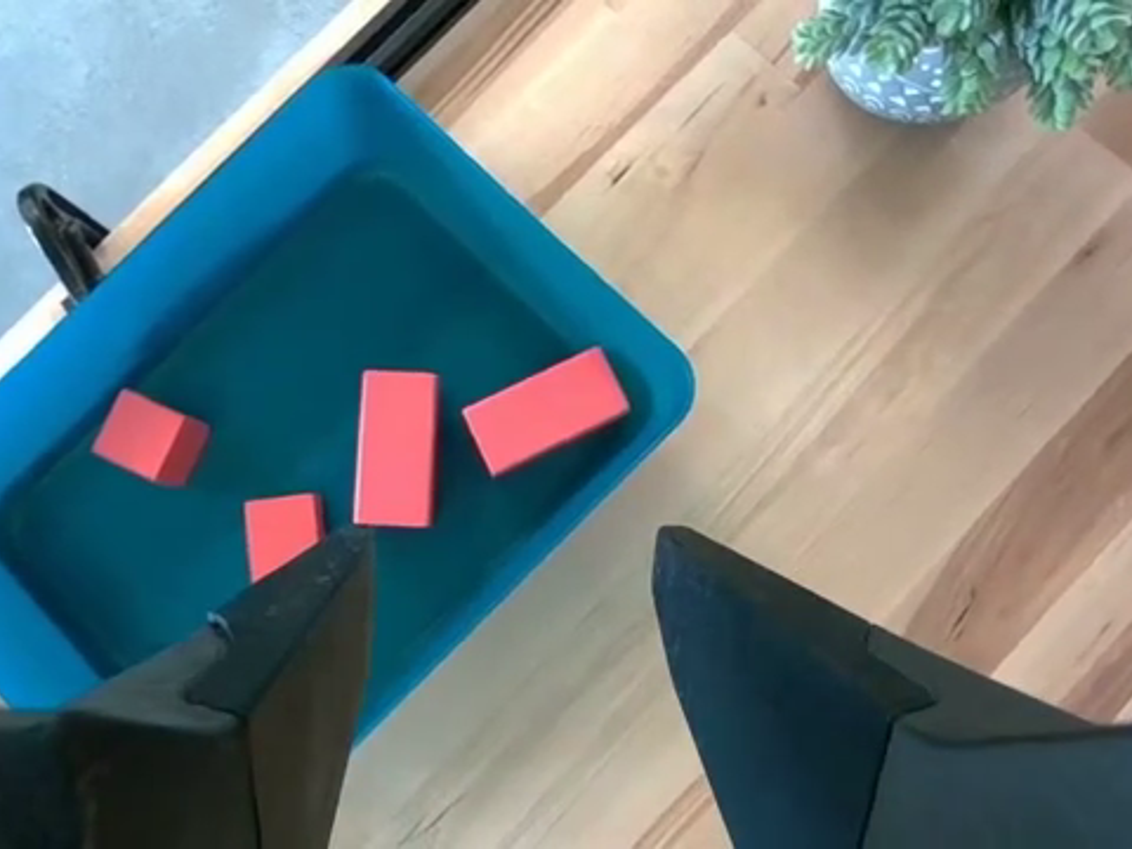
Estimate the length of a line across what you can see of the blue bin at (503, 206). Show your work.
True span: about 18.8 cm
Edge pixels: (101, 283), (461, 643)
Apparent span = sqrt((461 - 101)^2 + (643 - 283)^2) = 509 px
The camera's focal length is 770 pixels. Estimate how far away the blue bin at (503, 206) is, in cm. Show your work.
Distance from the camera = focal length * true span / apparent span = 770 * 18.8 / 509 = 28.4 cm
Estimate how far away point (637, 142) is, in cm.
34.8
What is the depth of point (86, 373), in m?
0.31
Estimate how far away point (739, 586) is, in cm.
8.4
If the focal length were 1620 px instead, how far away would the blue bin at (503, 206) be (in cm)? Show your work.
Distance from the camera = focal length * true span / apparent span = 1620 * 18.8 / 509 = 59.8 cm
